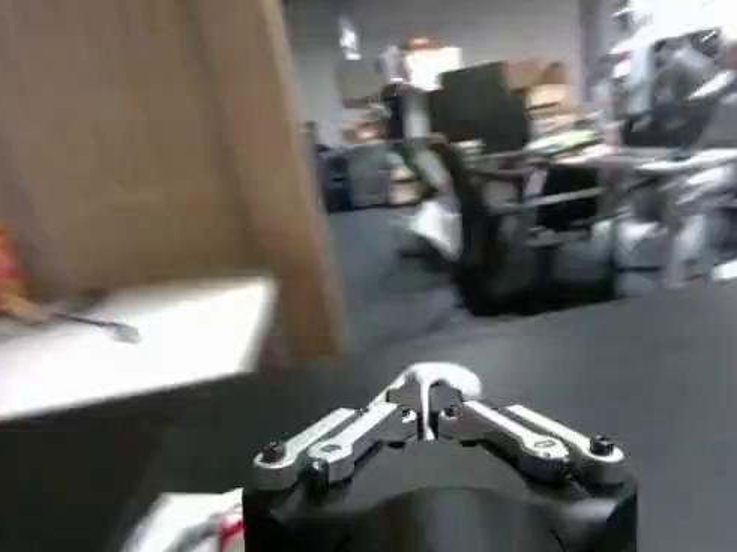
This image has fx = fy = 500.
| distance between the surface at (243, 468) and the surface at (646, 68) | 3.12 m |
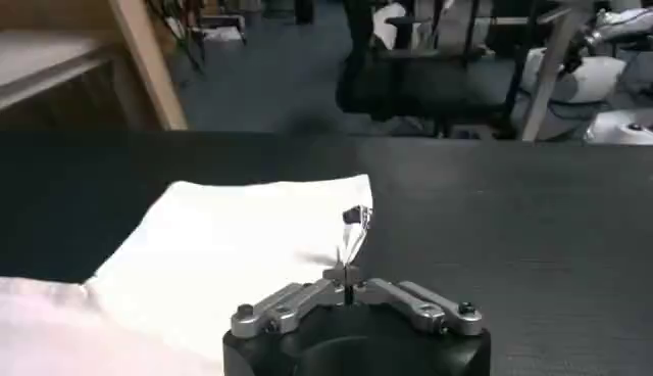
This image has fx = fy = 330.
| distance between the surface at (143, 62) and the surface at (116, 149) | 0.60 m |
